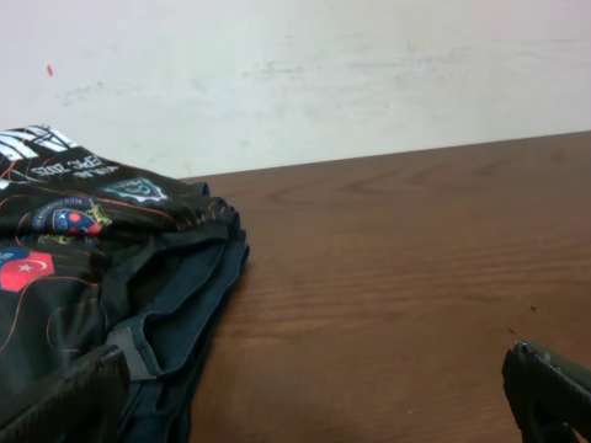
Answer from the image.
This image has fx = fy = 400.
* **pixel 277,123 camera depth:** 59.2 centimetres
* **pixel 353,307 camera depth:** 35.3 centimetres
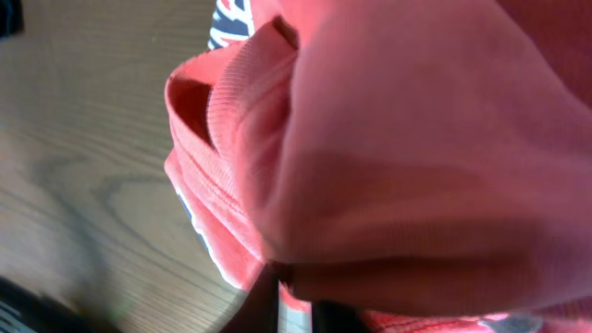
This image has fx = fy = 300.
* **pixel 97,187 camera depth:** 26.4 centimetres
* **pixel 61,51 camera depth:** 24.1 centimetres
